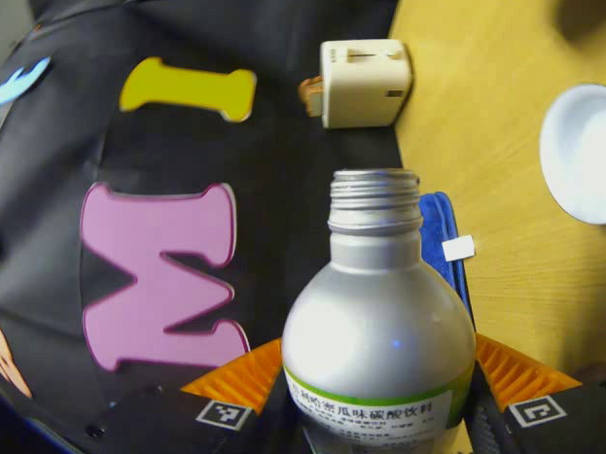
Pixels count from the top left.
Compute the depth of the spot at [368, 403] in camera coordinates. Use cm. 7.3 cm.
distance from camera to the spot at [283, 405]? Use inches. 3.4 in.
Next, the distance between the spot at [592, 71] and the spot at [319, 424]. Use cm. 22.4 cm.
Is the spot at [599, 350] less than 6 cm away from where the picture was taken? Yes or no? No.
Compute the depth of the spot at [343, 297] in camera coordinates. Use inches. 3.3 in.
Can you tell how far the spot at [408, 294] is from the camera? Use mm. 80 mm.
